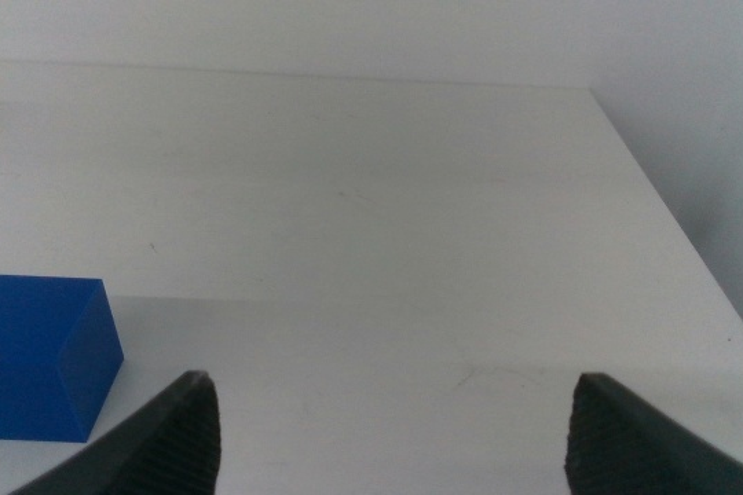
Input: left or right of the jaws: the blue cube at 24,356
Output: Left.
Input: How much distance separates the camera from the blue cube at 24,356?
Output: 240 mm.
